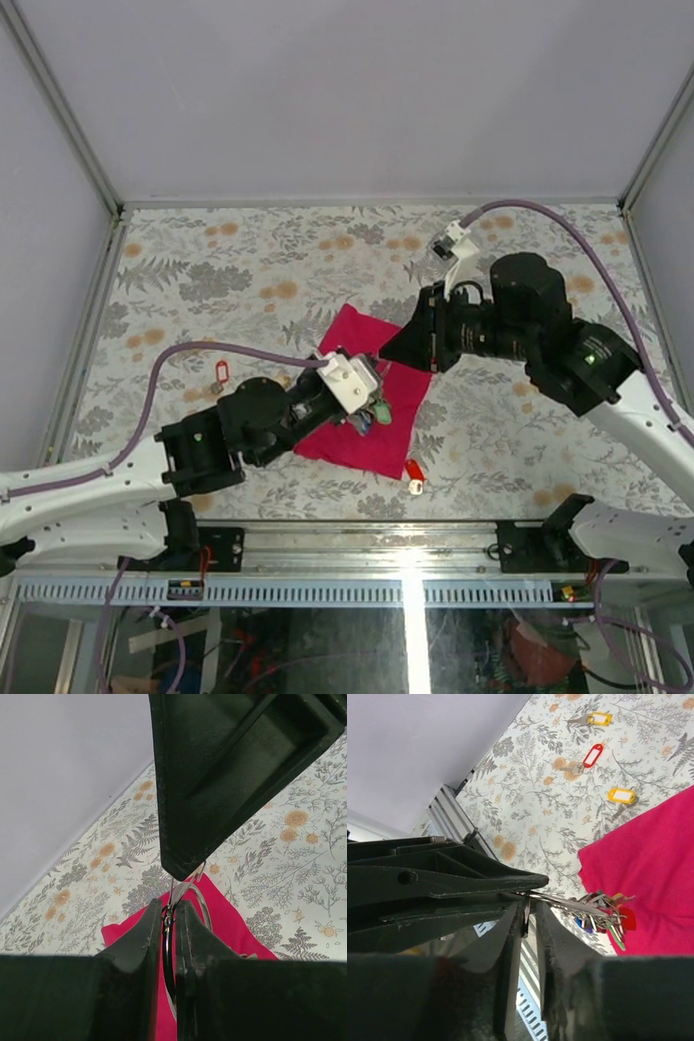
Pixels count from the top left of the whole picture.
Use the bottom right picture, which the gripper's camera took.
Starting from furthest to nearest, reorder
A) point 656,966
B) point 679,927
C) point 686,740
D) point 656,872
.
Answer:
point 686,740 → point 656,872 → point 679,927 → point 656,966

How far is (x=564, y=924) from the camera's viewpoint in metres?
0.476

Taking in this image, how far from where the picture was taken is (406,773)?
715mm

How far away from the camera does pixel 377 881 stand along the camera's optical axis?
0.147 meters

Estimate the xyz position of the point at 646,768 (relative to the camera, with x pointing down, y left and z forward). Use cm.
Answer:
(-16.0, -20.5, 45.1)

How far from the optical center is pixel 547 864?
524 millimetres

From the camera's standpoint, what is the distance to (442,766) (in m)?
0.748

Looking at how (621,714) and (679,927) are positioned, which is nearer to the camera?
(679,927)

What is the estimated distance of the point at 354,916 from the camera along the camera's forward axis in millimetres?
150

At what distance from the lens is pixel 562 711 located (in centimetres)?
58.5

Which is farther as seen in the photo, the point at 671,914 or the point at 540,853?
the point at 540,853

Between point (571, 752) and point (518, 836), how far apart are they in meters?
0.194

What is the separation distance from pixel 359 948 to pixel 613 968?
149 millimetres

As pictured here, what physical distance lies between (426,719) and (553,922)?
0.687 metres

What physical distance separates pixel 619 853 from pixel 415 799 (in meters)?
0.581

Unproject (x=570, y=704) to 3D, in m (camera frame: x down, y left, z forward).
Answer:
(-0.334, -0.103, 0.576)

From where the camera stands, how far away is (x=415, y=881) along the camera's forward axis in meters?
0.155
